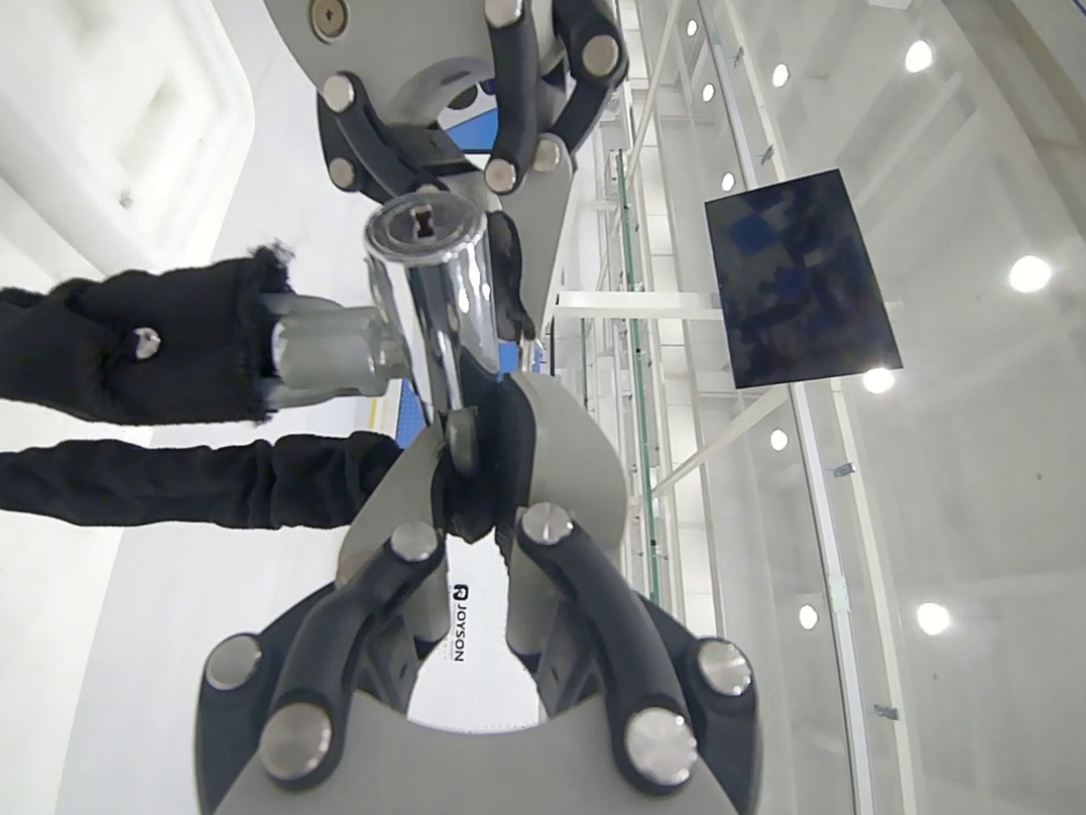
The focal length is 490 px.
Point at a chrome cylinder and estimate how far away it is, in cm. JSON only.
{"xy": [426, 243], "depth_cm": 8.0}
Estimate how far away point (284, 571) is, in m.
1.851
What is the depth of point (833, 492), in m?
3.407
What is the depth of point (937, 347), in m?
3.432
